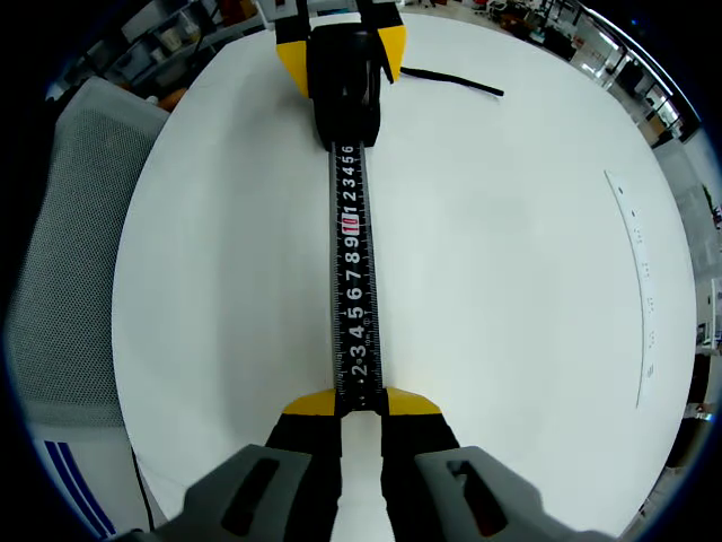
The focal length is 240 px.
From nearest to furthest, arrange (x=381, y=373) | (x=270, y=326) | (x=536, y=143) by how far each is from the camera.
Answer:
(x=381, y=373) < (x=270, y=326) < (x=536, y=143)

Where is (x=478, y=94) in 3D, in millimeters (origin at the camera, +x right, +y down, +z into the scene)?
(123, -196, 174)

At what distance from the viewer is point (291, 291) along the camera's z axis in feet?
0.457

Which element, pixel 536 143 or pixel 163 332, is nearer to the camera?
pixel 163 332

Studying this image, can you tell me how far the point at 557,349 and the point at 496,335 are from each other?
0.193 ft

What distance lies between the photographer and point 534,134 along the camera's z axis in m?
0.162

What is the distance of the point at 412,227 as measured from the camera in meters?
0.144

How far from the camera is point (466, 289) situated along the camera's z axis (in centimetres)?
13.5

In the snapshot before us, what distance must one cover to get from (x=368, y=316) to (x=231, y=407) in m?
0.112

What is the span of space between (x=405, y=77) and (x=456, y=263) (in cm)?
20.6

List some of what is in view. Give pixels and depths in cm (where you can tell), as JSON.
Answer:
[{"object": "case", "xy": [344, 85], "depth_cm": 10.7}, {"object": "thin black strap", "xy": [449, 79]}, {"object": "blade", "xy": [353, 282], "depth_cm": 12.5}]

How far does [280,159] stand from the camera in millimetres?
160

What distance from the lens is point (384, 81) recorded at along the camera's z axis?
179 millimetres

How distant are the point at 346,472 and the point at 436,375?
8.6 cm

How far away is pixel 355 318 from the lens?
12.0 centimetres

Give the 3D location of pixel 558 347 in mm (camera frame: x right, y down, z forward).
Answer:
(141, 49, 123)

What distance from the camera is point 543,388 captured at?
118 millimetres

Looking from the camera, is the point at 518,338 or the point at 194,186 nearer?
the point at 518,338
